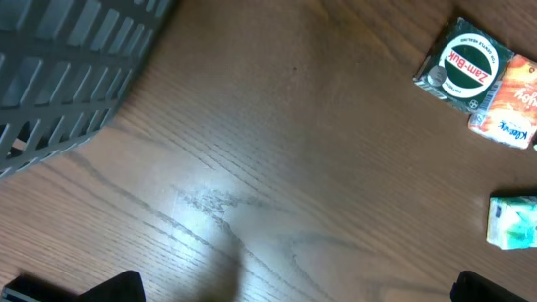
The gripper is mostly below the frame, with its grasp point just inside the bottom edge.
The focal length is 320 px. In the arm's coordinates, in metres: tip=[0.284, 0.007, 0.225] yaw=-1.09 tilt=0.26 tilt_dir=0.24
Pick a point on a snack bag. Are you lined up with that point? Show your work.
Snack bag: pixel (506, 121)
Where the gripper would land: (280, 164)
Offset right in the image ≈ 0.209 m
Offset up in the image ≈ 0.047 m
Image right, in the arm's axes = (cos(yaw), sin(yaw)) = (cos(-1.09), sin(-1.09)) = (0.462, -0.887)
Image up, in the arm's axes = (-sin(yaw), cos(yaw)) = (0.887, 0.462)
Move = offset right × image right + offset up × image up = 0.209 × (0.462, -0.887) + 0.047 × (0.887, 0.462) = (0.138, -0.164) m
Goal = tip + move = (0.284, 0.007) + (0.138, -0.164) = (0.422, -0.157) m
Distance to move = √(0.138² + (-0.164)²) = 0.214 m
Lined up (within 0.02 m)? 0.214 ≥ 0.02, so no
